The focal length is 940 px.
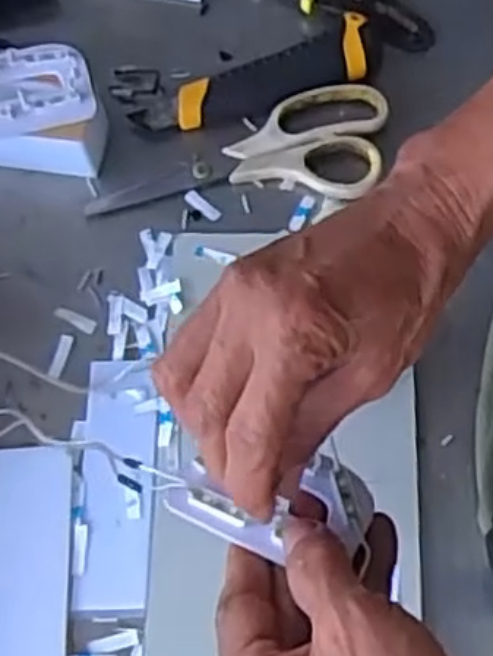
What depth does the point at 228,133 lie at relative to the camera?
1.923 feet

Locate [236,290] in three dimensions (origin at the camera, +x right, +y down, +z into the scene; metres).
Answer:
(-0.003, -0.014, 0.335)

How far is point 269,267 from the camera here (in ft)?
1.101

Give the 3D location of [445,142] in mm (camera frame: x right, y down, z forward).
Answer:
(79, -73, 363)

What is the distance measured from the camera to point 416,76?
58.7cm

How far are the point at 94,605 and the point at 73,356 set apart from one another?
137mm

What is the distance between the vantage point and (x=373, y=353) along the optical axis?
34.3cm

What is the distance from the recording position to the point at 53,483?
1.685 ft

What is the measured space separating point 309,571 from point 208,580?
150 millimetres

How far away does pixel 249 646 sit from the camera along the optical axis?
337 millimetres

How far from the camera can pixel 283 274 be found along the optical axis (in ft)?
1.089

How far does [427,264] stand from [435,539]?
0.206m

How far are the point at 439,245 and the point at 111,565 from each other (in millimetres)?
260

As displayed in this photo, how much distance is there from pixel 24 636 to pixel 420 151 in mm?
312

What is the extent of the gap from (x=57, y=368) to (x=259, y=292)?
0.792 ft

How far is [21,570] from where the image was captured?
0.499 metres

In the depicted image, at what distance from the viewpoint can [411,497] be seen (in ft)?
1.630

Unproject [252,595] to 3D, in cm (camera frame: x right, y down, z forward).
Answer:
(0.3, 10.0, 35.8)
